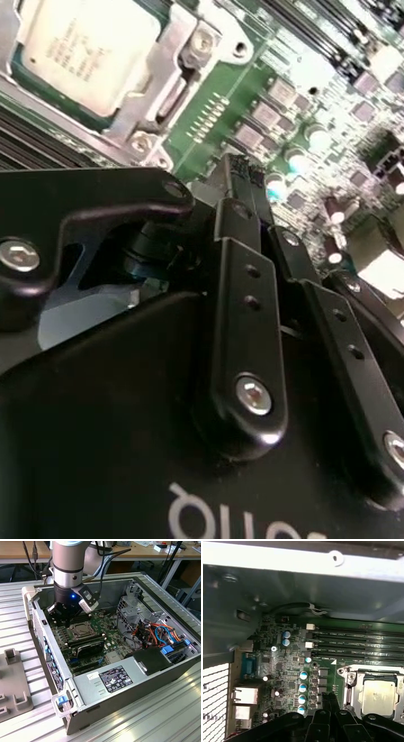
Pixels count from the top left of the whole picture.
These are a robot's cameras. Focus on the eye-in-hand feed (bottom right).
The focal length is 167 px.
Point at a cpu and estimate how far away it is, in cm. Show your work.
Position in the image: (378, 697)
Edges: (362, 696), (394, 698)
Size in the image = √((394 − 362)² + (698 − 696)²) = 32 px
Actual size ≈ 4.0 cm
Depth = focal length × actual size ÷ size in the image = 167 × 4.0 ÷ 32 = 20.9 cm
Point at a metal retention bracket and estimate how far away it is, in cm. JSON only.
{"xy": [347, 689], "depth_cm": 20.3}
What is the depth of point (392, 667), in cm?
20.8
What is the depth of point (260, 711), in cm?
20.2
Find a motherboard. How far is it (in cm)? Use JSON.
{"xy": [291, 666], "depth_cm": 20.4}
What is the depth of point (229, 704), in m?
0.17
